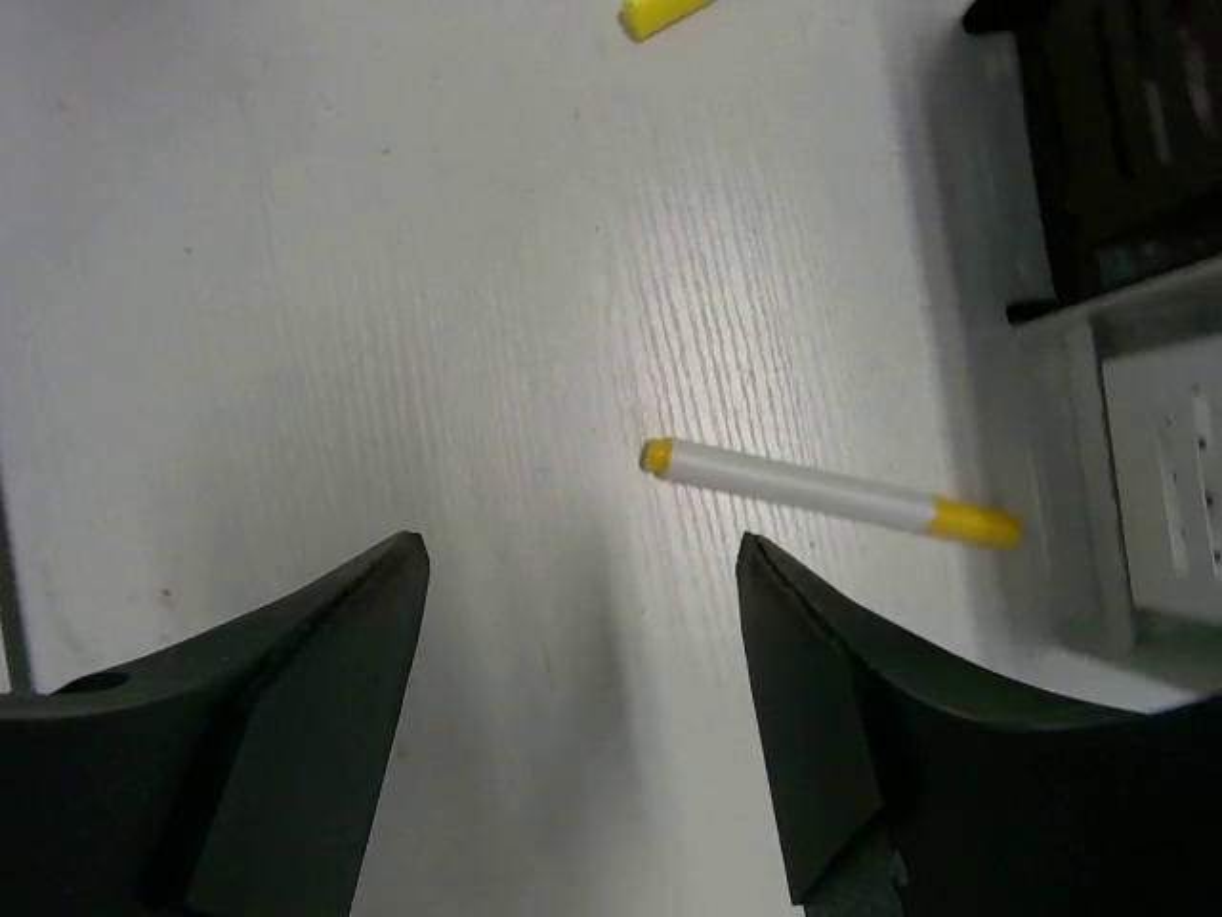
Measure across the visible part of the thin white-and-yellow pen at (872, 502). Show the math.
Physical span: about 12.6 cm
Opposite edges: (642, 453), (1021, 535)
Span in the image = sqrt((1021 - 642)^2 + (535 - 453)^2) = 388 px
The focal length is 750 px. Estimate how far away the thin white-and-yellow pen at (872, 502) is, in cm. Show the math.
Distance from the camera = focal length * physical span / span in the image = 750 * 12.6 / 388 = 24.4 cm
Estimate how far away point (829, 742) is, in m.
0.091
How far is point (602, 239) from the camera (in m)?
0.243
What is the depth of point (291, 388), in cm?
23.6
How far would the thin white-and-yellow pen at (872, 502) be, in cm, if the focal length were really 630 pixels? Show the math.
Distance from the camera = focal length * physical span / span in the image = 630 * 12.6 / 388 = 20.5 cm
